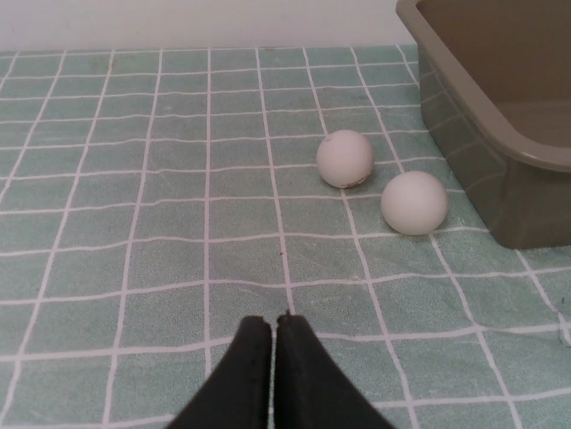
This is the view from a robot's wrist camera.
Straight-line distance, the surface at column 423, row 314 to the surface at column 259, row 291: 3.5 in.
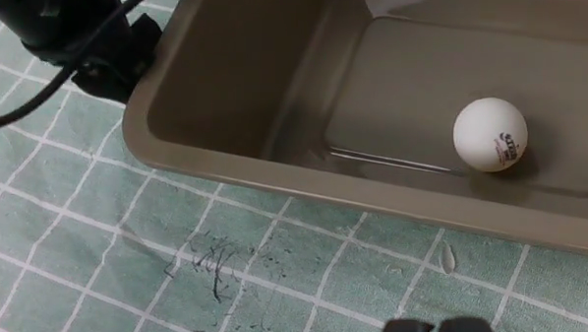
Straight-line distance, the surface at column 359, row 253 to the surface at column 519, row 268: 3.7 in.
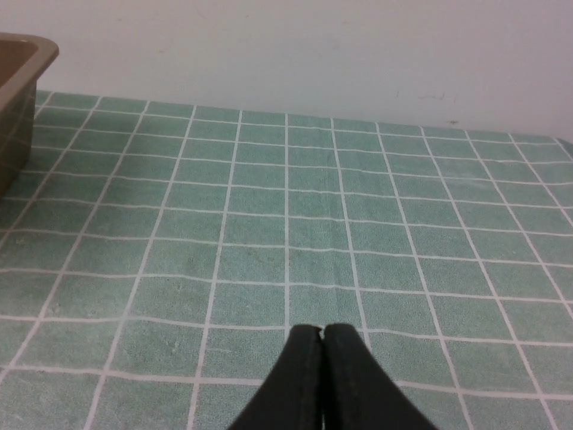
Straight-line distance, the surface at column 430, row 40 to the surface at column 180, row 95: 10.4 in.
